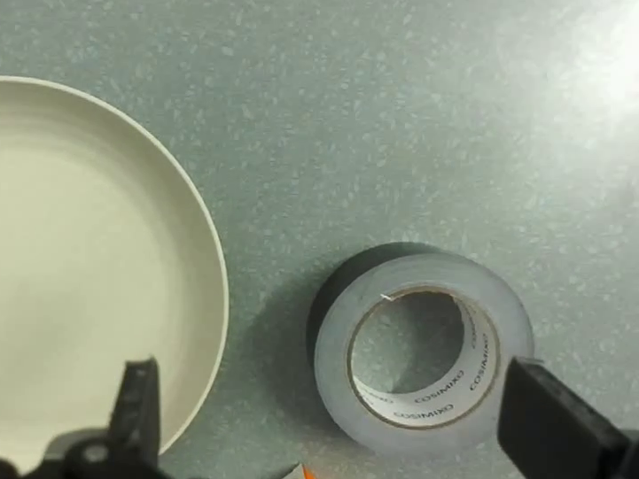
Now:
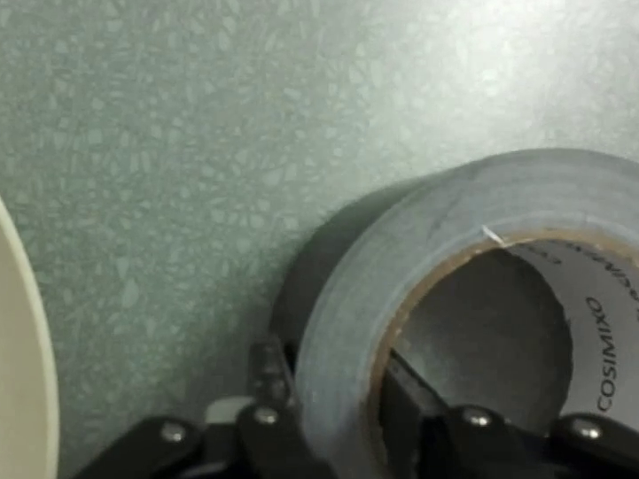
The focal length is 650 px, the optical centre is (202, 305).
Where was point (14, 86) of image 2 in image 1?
[238, 198]
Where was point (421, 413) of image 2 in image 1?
on the gripper
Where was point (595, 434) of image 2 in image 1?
on the gripper
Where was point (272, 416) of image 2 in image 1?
on the gripper
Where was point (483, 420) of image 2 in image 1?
on the gripper
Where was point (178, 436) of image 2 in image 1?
on the gripper
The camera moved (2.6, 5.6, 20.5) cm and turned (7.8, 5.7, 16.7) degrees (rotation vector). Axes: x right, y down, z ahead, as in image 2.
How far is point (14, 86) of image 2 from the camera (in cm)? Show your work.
In image 1: (238, 198)
Lens distortion: small
Without the rotation = (238, 198) rotated by (-7.8, -5.7, -16.7) degrees = (155, 290)
Shift in y = 290 - 86 = 204 px
Pixels from centre = 290 - 305 = -15 px
Depth = (focal length × move down - pixels from centre × move ahead) / shift = (650 × 5.6 - (-15) × 20.5) / 204 = (3640 - (-307.5)) / 204 = 3947.5 / 204 = 19.4 cm
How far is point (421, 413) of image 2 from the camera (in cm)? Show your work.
In image 1: it moves with the camera, so can't triangulate
Estimated depth ≈ 13.4 cm
